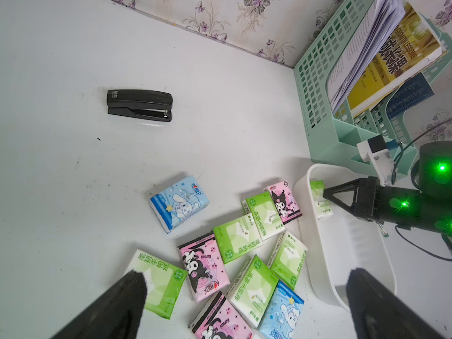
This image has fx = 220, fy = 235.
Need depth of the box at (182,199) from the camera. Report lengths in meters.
0.335 m
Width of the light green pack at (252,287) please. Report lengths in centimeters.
5.7 cm
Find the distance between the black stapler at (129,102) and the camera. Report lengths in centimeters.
35.7 cm
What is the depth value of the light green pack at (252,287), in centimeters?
31.6 cm
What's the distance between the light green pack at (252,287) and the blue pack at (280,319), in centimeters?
5.9 cm
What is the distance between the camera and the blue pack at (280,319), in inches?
12.4 in
